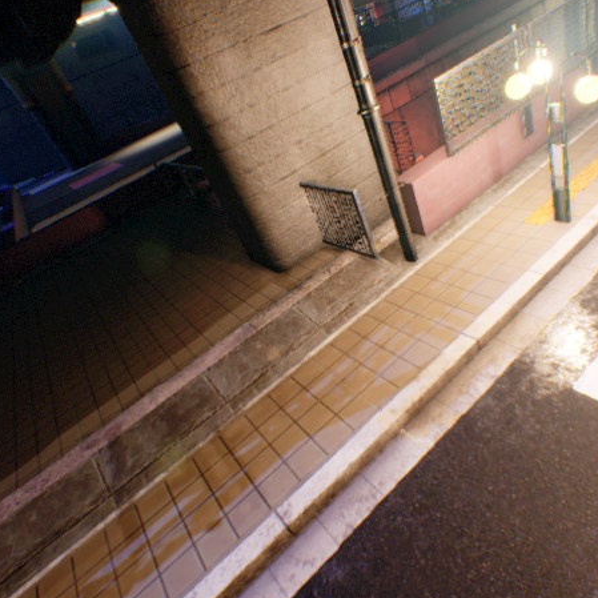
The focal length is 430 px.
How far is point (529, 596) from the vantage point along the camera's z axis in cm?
300

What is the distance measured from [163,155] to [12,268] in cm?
1233

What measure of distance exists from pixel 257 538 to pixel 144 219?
1210 centimetres

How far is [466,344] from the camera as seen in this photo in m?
4.81

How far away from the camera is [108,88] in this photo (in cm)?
4152

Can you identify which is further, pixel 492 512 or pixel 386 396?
pixel 386 396

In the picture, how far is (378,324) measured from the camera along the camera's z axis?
18.8 feet

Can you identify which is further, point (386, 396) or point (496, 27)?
point (496, 27)

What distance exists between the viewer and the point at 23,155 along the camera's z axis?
43.3 meters

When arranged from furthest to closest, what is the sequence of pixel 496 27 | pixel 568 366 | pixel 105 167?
pixel 105 167 > pixel 496 27 > pixel 568 366

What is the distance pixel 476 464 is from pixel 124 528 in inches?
146

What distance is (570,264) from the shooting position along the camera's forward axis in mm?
5415

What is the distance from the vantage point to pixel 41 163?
4424 centimetres

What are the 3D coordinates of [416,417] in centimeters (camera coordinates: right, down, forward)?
(129, 128, 455)

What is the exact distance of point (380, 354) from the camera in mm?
5247

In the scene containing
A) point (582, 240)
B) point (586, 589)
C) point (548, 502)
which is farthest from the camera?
point (582, 240)

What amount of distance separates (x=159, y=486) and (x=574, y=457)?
4.31 meters

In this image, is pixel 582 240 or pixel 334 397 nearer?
pixel 334 397

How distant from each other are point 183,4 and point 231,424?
17.5 ft

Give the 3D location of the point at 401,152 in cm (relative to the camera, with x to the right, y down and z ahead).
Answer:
(491, -695, 1973)

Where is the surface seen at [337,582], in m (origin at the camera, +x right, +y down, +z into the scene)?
(0.34, 2.40, 3.63)

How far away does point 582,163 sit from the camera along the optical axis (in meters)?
6.92

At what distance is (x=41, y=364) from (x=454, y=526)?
7.78 metres
